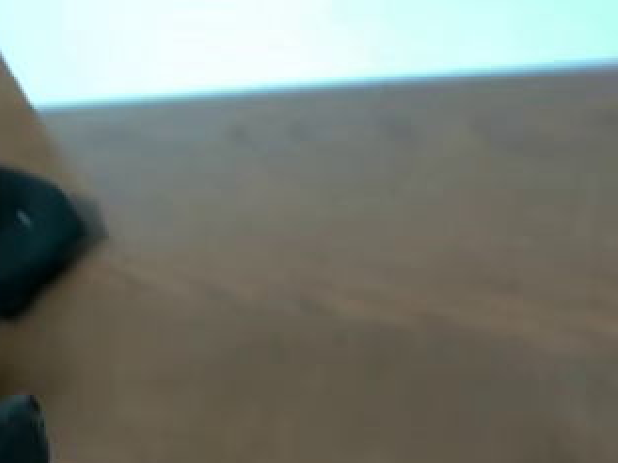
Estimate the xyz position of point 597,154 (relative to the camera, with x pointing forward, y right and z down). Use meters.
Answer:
(0.466, 0.216, -0.058)

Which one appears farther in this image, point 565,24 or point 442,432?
point 565,24

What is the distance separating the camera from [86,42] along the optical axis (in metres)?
0.935

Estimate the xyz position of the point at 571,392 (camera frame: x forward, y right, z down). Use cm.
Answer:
(31.0, 12.9, 7.9)

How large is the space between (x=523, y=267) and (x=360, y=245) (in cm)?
12.2

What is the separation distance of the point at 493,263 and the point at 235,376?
0.176 metres

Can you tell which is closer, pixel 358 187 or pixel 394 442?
pixel 394 442

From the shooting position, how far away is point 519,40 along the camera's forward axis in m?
0.607

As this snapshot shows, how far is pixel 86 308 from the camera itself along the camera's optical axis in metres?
0.520

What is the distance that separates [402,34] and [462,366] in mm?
429

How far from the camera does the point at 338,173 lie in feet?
1.866

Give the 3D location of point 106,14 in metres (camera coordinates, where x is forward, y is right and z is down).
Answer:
(0.881, -0.272, -0.293)

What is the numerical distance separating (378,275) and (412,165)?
0.139 m

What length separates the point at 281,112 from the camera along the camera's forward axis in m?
0.732

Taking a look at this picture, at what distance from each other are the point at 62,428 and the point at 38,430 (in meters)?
0.347

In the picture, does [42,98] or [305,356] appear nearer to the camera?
[305,356]

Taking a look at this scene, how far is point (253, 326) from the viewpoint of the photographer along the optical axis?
1.427 ft

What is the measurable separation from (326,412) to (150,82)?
2.246 ft

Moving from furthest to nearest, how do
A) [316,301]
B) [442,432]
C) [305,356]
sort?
[316,301] > [305,356] > [442,432]

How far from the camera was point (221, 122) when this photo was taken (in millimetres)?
759

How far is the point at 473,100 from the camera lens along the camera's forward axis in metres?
0.601

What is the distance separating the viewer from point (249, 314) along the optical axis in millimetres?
446

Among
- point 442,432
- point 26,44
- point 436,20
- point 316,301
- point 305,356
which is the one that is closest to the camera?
point 442,432
